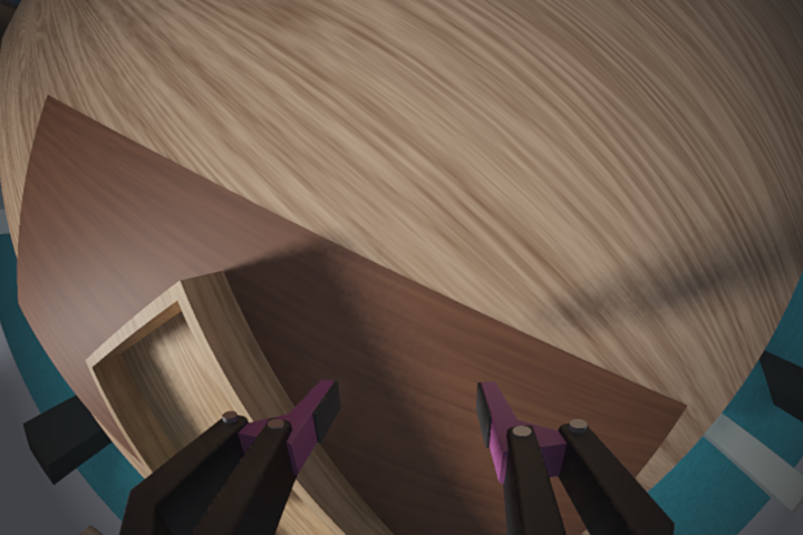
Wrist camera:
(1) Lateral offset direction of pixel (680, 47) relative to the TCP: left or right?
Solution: right
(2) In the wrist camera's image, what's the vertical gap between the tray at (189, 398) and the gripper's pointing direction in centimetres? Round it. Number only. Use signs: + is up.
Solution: -4
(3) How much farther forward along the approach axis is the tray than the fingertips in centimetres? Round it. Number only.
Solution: 4
